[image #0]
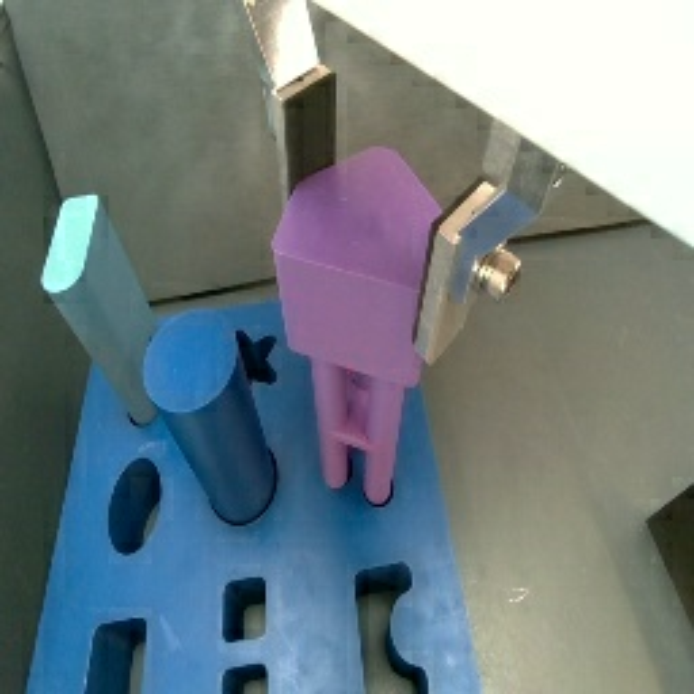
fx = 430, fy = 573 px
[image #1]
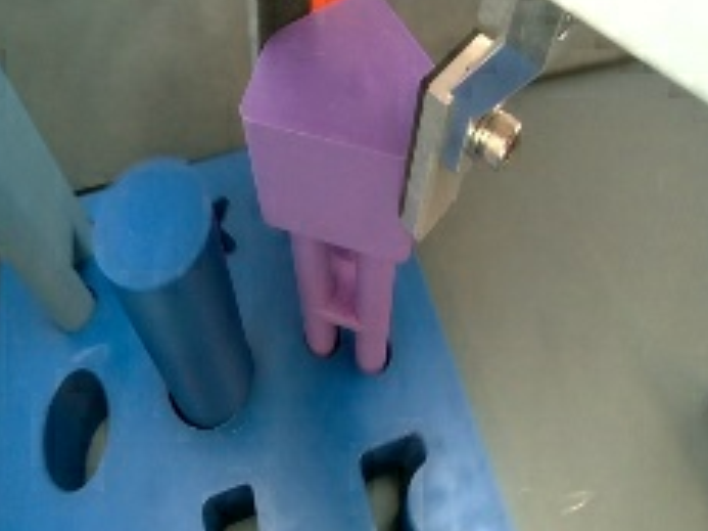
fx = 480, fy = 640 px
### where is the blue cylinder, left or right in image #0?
Left.

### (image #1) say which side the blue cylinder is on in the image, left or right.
Left.

